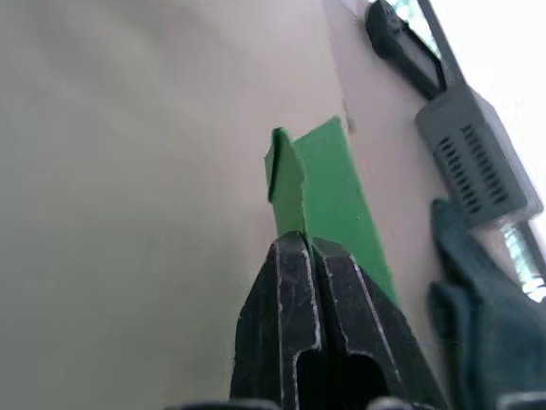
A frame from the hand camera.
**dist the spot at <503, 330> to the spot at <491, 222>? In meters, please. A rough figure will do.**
approx. 0.18 m

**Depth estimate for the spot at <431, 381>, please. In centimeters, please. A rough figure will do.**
approx. 6 cm

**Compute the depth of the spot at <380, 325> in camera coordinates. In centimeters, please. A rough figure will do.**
approx. 6 cm

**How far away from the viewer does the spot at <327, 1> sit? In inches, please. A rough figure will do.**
approx. 19 in

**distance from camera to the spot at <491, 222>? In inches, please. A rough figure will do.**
approx. 18 in

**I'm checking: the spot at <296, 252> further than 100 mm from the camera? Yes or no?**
no

